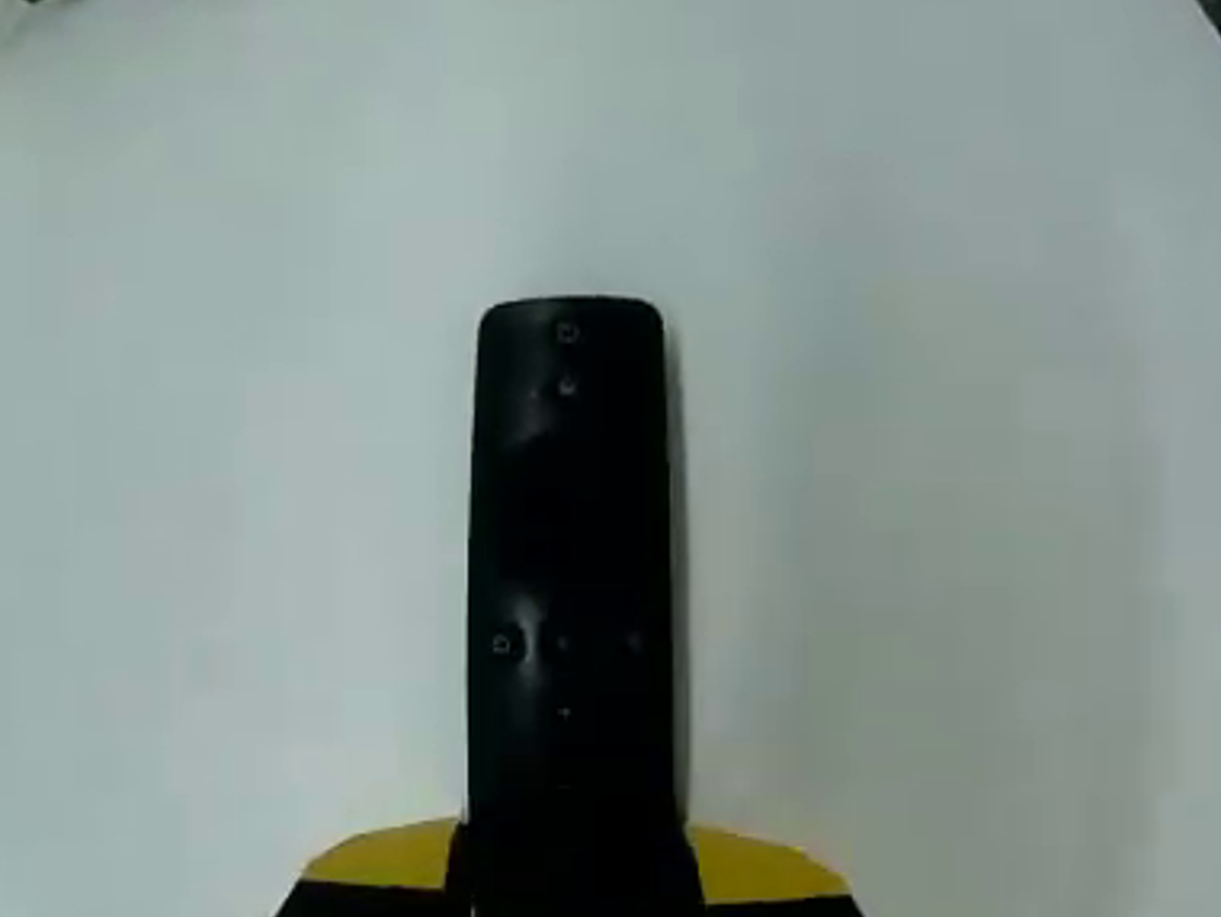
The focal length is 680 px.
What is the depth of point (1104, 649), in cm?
12.1
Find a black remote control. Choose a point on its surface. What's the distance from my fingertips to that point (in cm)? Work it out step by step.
Where the fingertips would meet: at (566, 749), depth ≈ 12.4 cm
Black remote control: at (568, 549), depth ≈ 11.5 cm
Forward = object depth − fingertip depth = 11.5 − 12.4 = -0.9 cm
Right of the fingertips ≈ 0.1 cm
Down from the fingertips ≈ -4.0 cm
Total distance = √(forward² + right² + down²) = √((-0.9)² + 0.1² + (-4.0)²) = 4.1 cm
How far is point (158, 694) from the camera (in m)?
0.141
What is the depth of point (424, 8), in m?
0.178
